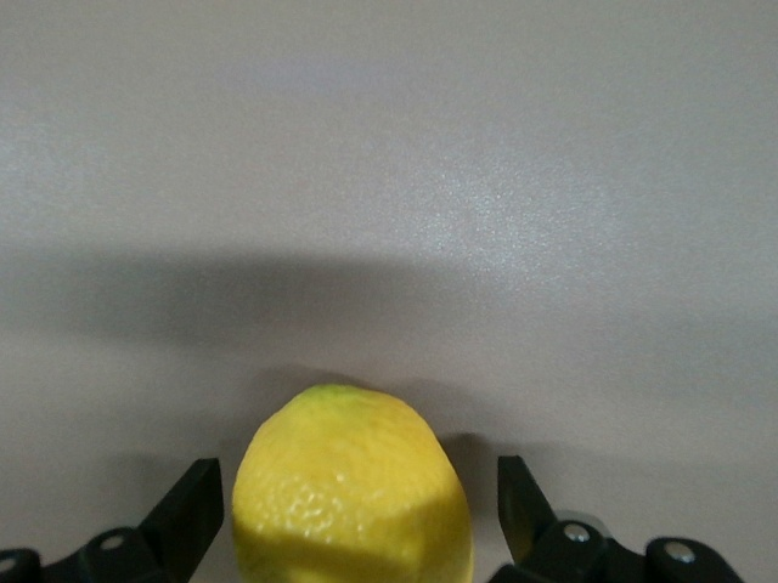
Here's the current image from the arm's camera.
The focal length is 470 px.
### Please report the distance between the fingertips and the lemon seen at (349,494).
0.057 m.

